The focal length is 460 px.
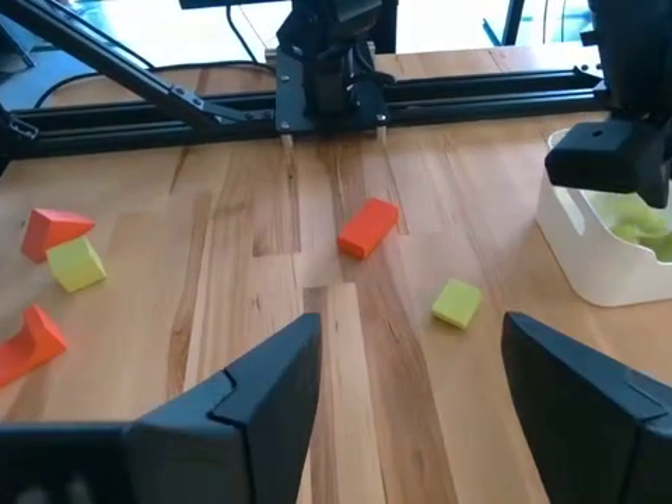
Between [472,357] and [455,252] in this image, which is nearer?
[472,357]

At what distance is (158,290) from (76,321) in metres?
0.065

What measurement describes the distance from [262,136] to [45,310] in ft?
0.915

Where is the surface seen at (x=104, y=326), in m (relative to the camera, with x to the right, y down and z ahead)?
(-0.184, 0.060, 0.377)

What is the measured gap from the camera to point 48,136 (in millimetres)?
534

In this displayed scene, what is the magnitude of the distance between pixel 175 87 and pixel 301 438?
487 millimetres

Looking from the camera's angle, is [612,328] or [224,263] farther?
[224,263]

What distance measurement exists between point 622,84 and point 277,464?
314 mm

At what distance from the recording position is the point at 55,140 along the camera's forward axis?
52.8 centimetres

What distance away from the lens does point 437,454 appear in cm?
29.0

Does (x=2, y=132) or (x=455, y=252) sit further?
(x=2, y=132)

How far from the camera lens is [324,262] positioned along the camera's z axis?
1.334 feet

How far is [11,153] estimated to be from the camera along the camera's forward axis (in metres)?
0.529

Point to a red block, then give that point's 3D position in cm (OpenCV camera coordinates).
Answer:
(368,226), at (3.1, -2.3, 41.4)

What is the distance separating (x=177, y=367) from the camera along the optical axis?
13.70 inches

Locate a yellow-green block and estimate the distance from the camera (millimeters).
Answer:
(457, 303), 347 millimeters

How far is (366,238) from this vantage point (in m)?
0.405

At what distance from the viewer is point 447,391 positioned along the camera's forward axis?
318 millimetres

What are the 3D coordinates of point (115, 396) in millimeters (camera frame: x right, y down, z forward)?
(-156, 103, 335)
